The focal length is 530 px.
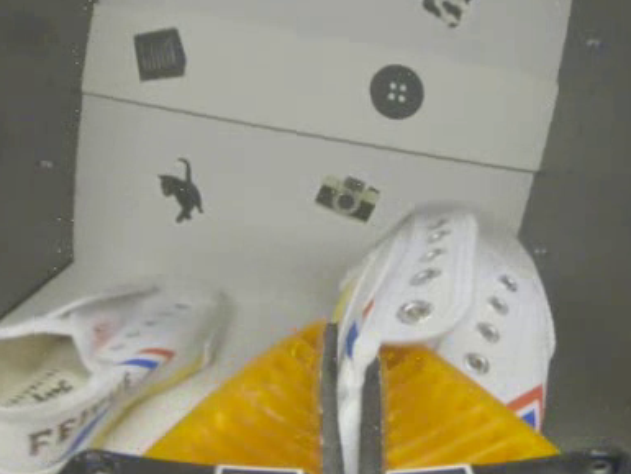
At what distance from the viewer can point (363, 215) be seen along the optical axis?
0.371 meters

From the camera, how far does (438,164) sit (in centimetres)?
35.6

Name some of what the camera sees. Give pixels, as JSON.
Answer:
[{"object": "white canvas shoe", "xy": [459, 300]}]

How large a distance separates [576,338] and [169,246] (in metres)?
0.285

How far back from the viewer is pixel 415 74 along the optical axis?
1.087 ft

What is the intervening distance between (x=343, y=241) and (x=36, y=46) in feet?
0.840

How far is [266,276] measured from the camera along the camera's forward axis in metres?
0.392

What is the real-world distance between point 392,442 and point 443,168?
0.286m

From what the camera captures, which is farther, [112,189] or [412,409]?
[112,189]

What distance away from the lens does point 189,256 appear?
1.277 ft

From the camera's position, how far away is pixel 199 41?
327 millimetres

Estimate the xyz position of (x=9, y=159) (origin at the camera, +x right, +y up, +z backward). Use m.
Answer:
(-0.190, 0.043, -0.285)

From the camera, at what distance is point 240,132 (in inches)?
13.81

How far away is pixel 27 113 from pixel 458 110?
28.6cm

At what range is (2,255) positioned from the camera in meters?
0.302

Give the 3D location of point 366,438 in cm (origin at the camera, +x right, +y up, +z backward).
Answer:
(1.0, -4.8, -10.1)

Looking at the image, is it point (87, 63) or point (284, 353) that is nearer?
point (284, 353)

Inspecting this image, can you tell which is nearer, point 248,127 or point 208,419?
point 208,419
